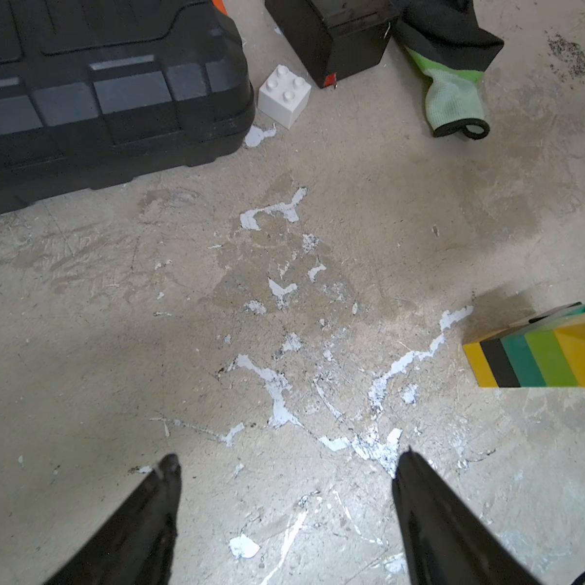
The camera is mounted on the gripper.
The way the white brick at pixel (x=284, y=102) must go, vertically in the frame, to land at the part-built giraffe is down.
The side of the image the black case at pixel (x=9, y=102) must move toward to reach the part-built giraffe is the right.
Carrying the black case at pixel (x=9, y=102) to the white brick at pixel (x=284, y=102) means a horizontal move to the right in the frame.
